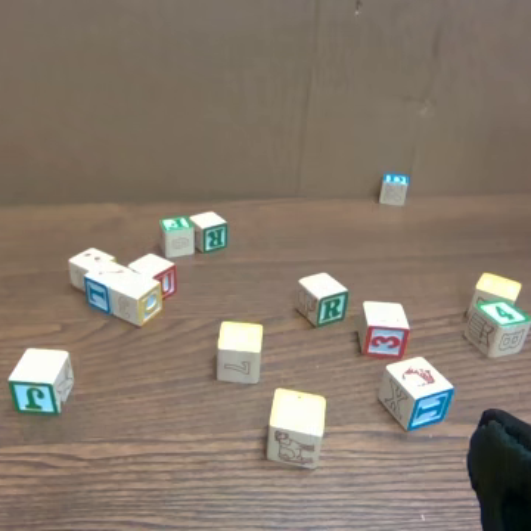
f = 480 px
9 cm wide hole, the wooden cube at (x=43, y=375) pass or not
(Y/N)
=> Y
